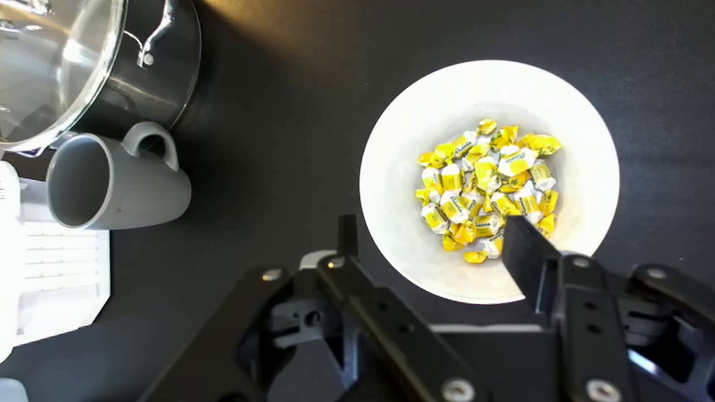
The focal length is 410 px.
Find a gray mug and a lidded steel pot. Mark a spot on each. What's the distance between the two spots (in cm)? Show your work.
Gray mug: pixel (133, 192), depth ≈ 37.5 cm
Lidded steel pot: pixel (140, 95), depth ≈ 41.4 cm
Gap in the image plane ≈ 10.0 cm
Depth gap = 41.4 - 37.5 = 3.9 cm
Straight-line distance = √(gap in the image plane² + depth gap²) = √(10.0² + 3.9²) = 10.7 cm
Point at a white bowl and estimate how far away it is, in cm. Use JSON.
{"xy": [390, 184], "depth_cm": 31.6}
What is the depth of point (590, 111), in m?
0.25
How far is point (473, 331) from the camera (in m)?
0.10
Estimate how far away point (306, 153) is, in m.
0.41
